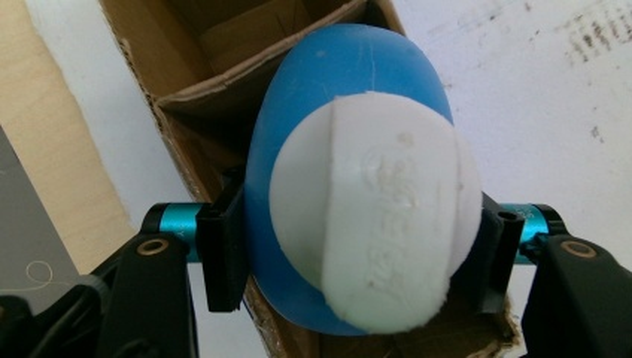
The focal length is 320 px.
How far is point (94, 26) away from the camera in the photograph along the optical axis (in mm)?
292

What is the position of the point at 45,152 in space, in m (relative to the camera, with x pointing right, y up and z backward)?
(-0.263, 0.025, -0.312)

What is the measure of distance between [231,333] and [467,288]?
272 millimetres

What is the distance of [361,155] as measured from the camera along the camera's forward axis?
0.189ft

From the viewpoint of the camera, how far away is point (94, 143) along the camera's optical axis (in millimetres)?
300

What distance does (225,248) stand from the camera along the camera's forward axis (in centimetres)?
7.8

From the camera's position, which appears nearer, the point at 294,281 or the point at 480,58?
the point at 294,281

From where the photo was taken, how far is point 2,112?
0.31 metres

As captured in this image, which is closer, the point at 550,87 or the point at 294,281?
the point at 294,281

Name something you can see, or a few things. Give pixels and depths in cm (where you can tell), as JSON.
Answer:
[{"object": "bottle", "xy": [336, 90]}, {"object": "white cap", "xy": [380, 224], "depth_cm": 5.7}]

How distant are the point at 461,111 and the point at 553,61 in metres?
0.09

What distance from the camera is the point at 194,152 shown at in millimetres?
138

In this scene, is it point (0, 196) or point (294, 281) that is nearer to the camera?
point (294, 281)

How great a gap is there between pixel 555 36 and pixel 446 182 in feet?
1.05

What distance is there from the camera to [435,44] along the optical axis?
285mm

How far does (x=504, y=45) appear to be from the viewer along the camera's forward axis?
28.4 cm

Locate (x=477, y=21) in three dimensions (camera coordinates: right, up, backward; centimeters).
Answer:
(14.2, 13.9, -28.4)

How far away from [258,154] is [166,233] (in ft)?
0.10
